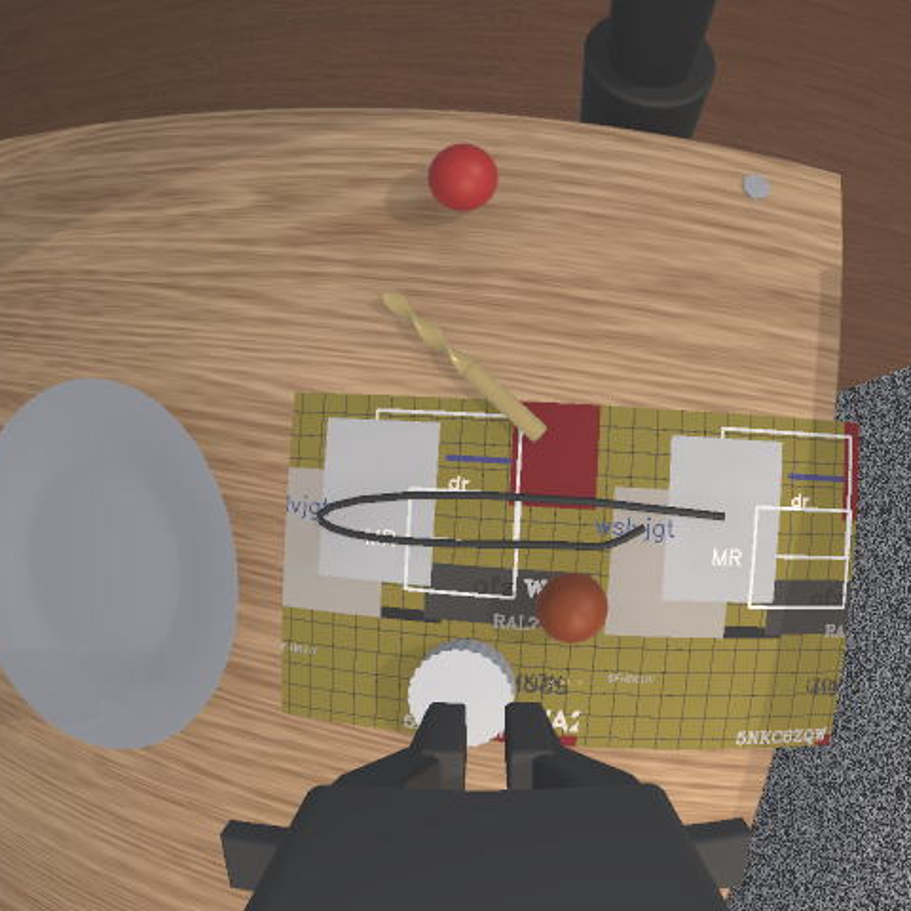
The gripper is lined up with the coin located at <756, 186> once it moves 6.9 inches right and 9.6 inches up.
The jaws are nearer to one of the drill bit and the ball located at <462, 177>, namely the drill bit.
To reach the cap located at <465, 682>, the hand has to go left.
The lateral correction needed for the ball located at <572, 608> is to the right.
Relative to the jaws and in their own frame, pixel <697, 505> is 4.9 inches right, 1.6 inches up and 8.3 inches forward.
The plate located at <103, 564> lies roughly 14.3 inches from the fingertips.
